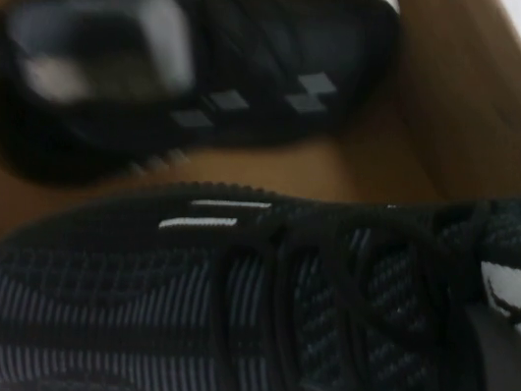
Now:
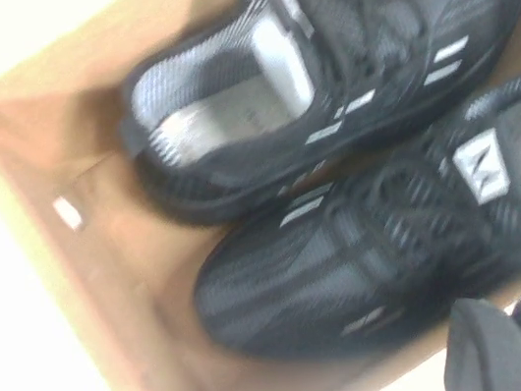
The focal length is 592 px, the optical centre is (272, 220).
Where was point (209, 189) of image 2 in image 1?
[63, 140]
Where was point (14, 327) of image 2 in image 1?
out of view
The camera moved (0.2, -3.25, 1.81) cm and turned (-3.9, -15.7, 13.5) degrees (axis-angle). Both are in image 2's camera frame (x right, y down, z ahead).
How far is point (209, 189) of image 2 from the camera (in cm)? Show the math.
Match in image 1: (63, 140)
Lens distortion: small
With the camera's turn undone = (63, 140) rotated by (3.9, 15.7, -13.5) degrees = (214, 135)
Parallax in y = 135 - 189 = -54 px
Pixels from centre = 135 - 220 = -85 px
Depth = (focal length × move down - pixels from centre × move ahead) / parallax = (592 × (-3.25) - (-85) × 1.81) / (-54) = (-1924 - (-153.85)) / (-54) = -1770.15 / (-54) = 32.8 cm
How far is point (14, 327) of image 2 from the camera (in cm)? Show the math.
Match in image 1: out of view, so can't triangulate
Depth ≈ 39.5 cm
